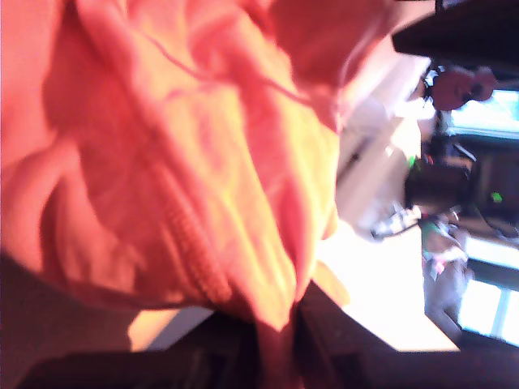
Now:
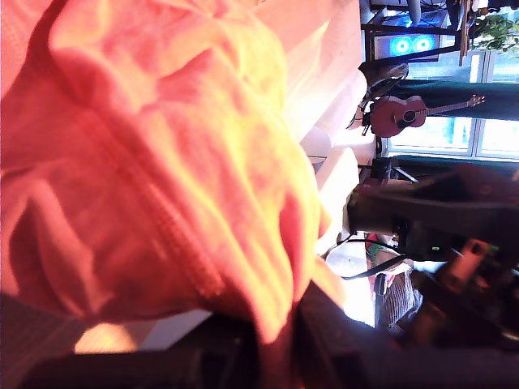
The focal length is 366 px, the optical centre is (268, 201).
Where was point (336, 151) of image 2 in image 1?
[395, 120]
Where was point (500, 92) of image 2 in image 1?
out of view
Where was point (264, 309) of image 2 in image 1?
moved
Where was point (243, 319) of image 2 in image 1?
on the gripper
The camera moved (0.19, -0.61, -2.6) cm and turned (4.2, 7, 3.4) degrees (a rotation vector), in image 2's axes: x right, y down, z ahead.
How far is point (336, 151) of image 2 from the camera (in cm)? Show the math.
In image 1: (395, 120)
Lens distortion: small
Without the rotation = (395, 120) rotated by (-4.2, -7, -3.4) degrees = (341, 144)
Disparity in y = 144 - 151 = -7 px, too small to triangulate
Depth ≈ 48.7 cm
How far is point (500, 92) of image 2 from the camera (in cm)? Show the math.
In image 1: out of view, so can't triangulate
Depth ≈ 280.8 cm
